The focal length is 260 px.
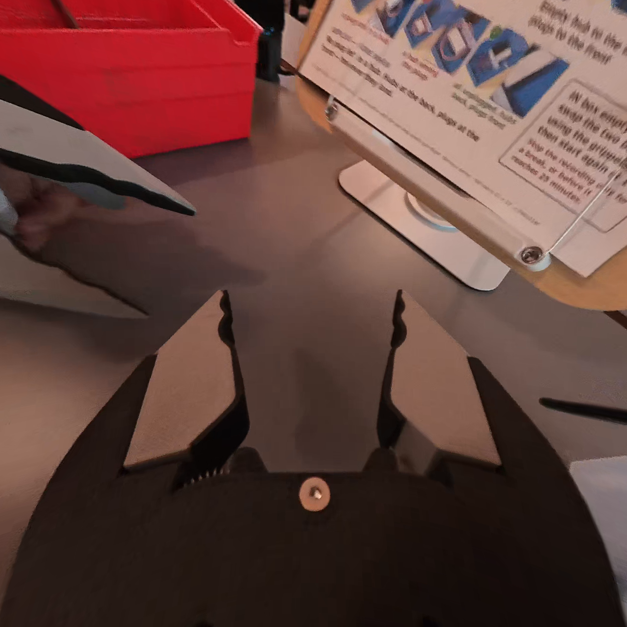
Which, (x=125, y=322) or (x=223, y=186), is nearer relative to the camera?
(x=125, y=322)

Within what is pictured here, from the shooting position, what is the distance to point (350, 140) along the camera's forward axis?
0.737 ft

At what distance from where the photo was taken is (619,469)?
169 mm

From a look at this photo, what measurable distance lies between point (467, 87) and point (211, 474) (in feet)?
0.881

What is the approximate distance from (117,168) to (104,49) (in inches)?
5.65

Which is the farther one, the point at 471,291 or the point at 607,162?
the point at 471,291

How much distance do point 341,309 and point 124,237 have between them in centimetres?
20.5

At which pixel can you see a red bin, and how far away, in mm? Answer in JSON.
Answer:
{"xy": [136, 78], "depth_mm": 227}

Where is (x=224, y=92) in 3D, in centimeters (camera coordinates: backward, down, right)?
(-27.5, -23.1, -9.3)

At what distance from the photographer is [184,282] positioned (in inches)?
8.81

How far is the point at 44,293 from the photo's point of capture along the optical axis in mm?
129

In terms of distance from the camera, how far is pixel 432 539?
44 millimetres

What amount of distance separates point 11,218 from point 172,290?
0.097 m

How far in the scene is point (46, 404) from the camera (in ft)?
0.542

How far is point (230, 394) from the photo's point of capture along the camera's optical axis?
0.074 metres

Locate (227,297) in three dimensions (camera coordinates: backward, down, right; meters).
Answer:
(-0.126, -0.008, -0.042)

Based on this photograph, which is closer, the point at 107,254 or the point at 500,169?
the point at 500,169

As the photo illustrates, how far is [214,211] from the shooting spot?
26.9cm
